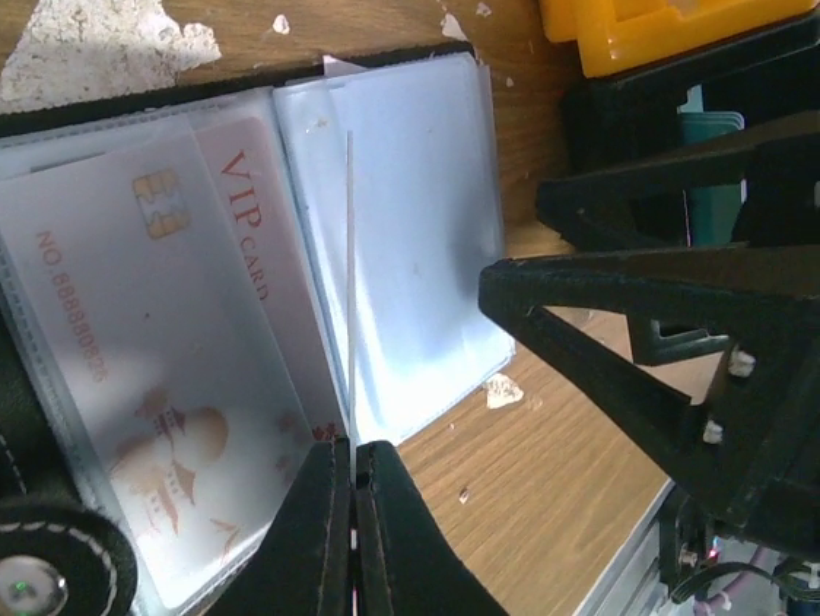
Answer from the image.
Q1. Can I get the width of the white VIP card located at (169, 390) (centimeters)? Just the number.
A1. 4.4

